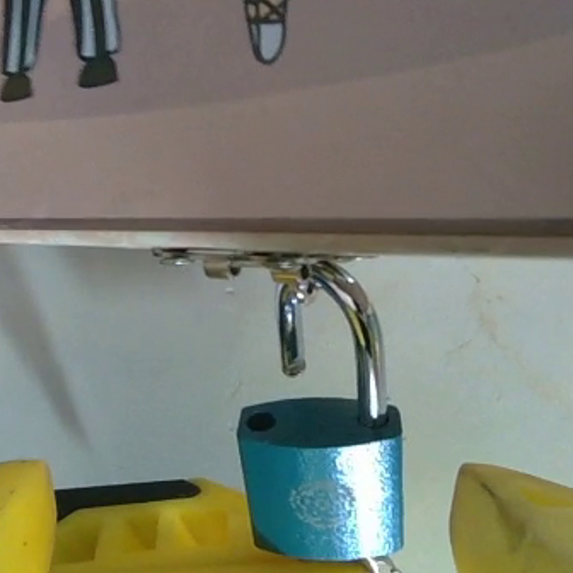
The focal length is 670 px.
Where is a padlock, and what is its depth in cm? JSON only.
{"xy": [321, 459], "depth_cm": 9.8}
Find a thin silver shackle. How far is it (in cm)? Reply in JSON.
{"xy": [324, 277], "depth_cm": 10.4}
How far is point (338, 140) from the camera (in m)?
0.064
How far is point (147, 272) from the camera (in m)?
0.190
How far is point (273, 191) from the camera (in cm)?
6.9
